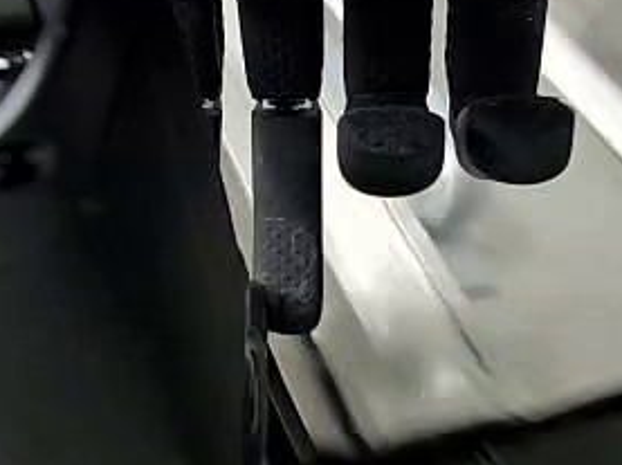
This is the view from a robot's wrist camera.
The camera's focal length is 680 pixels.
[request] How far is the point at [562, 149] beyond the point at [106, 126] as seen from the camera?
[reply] 8 cm.
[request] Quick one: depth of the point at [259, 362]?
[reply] 11 cm.
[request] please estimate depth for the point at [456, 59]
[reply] 13 cm.
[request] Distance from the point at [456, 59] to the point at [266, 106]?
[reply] 4 cm.
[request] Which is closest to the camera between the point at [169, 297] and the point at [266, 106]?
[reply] The point at [169, 297].
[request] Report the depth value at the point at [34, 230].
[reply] 5 cm.
